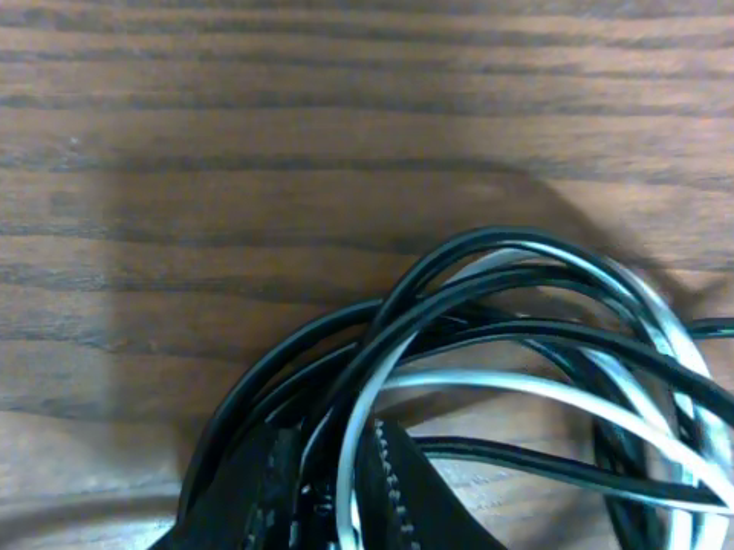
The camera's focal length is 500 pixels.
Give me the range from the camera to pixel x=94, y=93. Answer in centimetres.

9.1 cm.

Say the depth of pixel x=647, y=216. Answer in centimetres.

11.6 cm.

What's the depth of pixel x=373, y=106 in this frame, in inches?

4.0 in.

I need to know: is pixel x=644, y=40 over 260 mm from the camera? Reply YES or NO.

NO.

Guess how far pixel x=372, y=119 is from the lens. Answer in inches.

4.0 in.

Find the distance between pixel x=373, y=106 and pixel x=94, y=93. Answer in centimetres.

5.5 cm.

